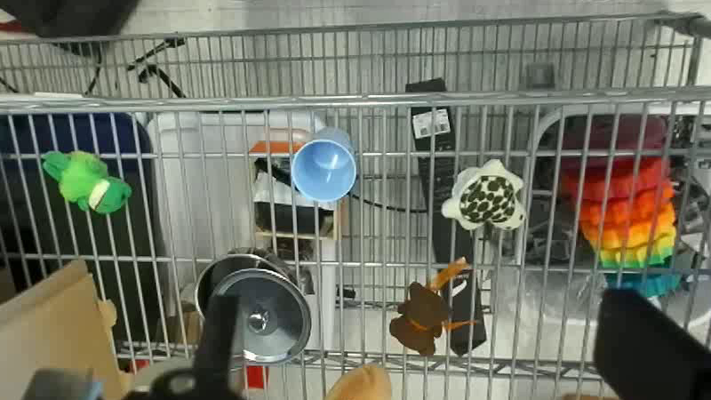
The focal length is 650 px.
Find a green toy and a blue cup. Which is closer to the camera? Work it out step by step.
Green toy: at (88, 180), depth ≈ 57.6 cm
Blue cup: at (323, 167), depth ≈ 50.2 cm
Comparison: 50.2 < 57.6
Closer: blue cup
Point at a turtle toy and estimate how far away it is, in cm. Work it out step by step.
Pixel: (488, 197)
Opposite edges: (448, 196), (522, 194)
Span in the image = sqrt((522 - 448)^2 + (196 - 194)^2) = 74 px
Physical span ≈ 5.8 cm
Depth = focal length * physical span / span in the image = 650 * 5.8 / 74 = 50.9 cm
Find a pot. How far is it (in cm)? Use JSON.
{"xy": [214, 276], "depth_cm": 60.3}
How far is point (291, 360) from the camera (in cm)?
64.1
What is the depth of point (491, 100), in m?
0.534
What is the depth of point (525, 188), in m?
0.534
